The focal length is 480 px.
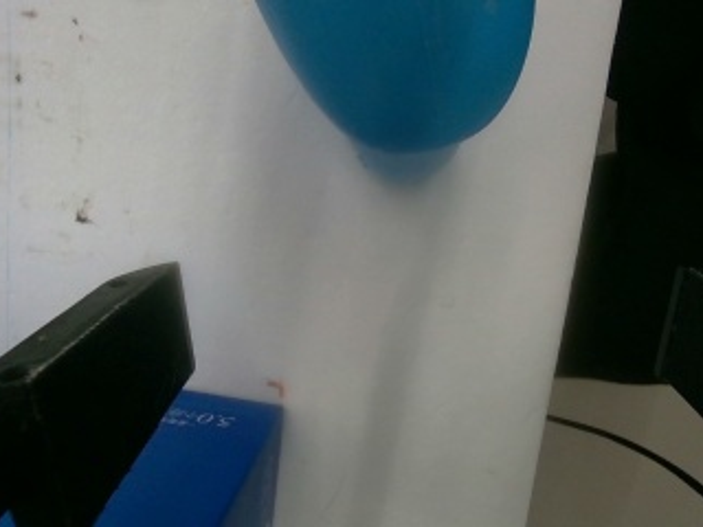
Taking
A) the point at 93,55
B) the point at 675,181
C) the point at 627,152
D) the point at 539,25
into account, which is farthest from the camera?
the point at 627,152

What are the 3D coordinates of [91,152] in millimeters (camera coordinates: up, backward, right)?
(57, -252, -134)

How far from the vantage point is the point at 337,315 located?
251 millimetres

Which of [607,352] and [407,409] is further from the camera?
[607,352]

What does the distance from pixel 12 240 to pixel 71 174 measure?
5.0 cm

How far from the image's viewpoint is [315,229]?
0.808ft

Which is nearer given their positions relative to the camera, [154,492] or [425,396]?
[154,492]

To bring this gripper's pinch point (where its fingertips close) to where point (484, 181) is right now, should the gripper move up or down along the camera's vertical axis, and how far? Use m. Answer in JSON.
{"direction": "up", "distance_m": 0.049}

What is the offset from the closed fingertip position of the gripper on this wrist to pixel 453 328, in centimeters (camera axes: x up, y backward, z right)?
(-2.6, -13.3, 3.8)

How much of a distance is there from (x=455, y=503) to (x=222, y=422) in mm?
133

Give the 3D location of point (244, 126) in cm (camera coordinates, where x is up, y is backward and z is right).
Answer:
(6.9, -24.3, -5.3)

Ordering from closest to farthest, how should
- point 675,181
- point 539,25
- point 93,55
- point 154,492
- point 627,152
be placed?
point 154,492 < point 539,25 < point 93,55 < point 675,181 < point 627,152

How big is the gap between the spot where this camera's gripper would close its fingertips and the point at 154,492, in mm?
133

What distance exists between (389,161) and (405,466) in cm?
16.3

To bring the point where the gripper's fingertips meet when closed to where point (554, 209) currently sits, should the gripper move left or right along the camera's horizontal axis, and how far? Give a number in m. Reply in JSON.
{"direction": "right", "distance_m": 0.086}

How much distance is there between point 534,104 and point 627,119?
0.623ft

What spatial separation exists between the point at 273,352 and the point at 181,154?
113 mm

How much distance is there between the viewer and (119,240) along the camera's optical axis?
257mm

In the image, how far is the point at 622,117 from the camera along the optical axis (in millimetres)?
366

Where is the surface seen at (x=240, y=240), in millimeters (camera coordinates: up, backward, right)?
(12, -251, -57)

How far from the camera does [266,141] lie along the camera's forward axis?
0.24 meters

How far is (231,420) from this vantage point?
0.776ft

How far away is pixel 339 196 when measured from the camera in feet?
0.80

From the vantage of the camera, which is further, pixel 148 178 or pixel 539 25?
pixel 148 178

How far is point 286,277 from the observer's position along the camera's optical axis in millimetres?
251

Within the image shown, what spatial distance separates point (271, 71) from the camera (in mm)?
238

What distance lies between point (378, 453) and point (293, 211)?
138 millimetres
